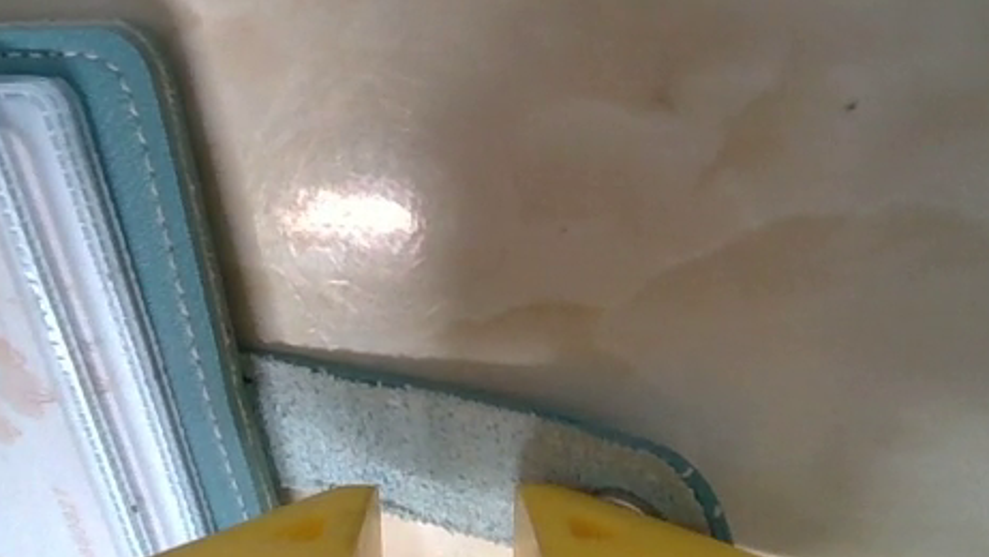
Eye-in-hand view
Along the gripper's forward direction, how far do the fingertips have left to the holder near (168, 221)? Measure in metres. 0.012
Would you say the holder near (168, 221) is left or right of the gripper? left
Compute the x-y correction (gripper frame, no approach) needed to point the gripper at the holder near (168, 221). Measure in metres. 0.030 to the left; 0.032 up
